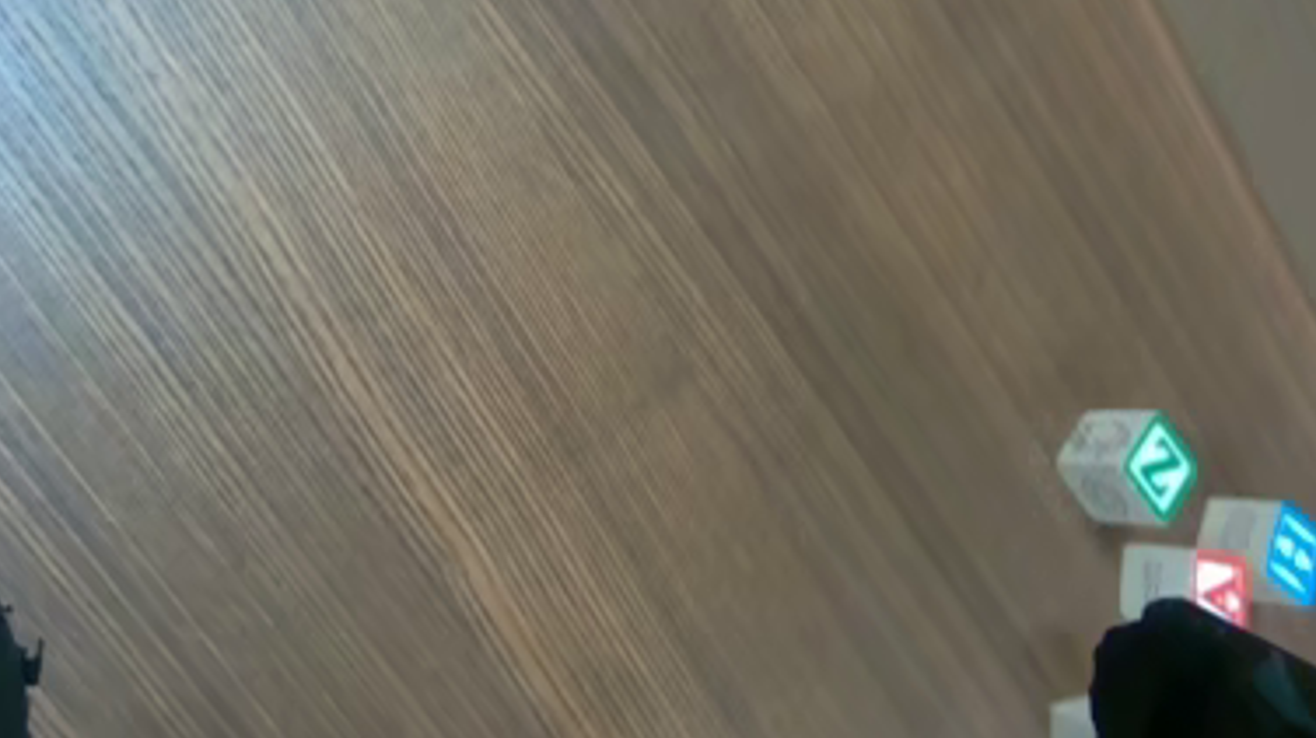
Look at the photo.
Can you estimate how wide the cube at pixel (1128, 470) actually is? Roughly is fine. Roughly 46 millimeters.
